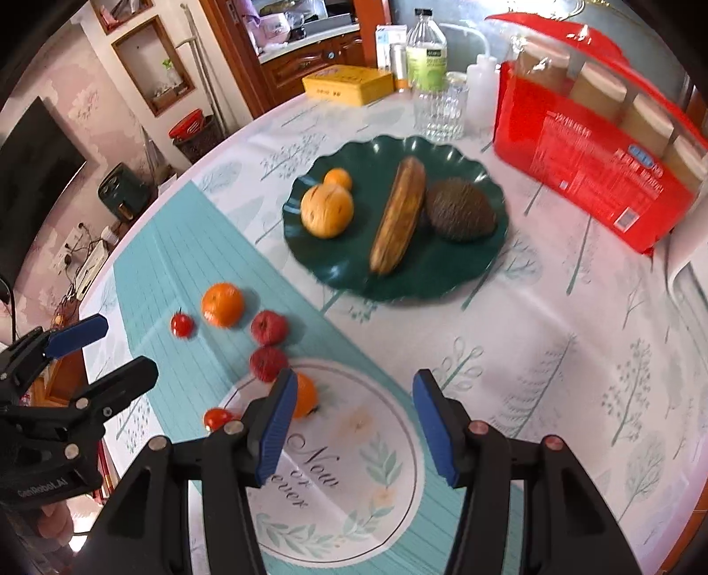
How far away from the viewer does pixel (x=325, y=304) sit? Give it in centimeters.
approximately 26 centimeters

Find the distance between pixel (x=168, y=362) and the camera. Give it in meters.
approximately 0.26 meters

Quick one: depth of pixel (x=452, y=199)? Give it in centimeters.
approximately 21 centimeters

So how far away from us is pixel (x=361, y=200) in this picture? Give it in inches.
approximately 12 inches

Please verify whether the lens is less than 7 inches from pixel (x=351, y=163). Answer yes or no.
no

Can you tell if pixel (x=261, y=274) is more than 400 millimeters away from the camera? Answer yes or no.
no

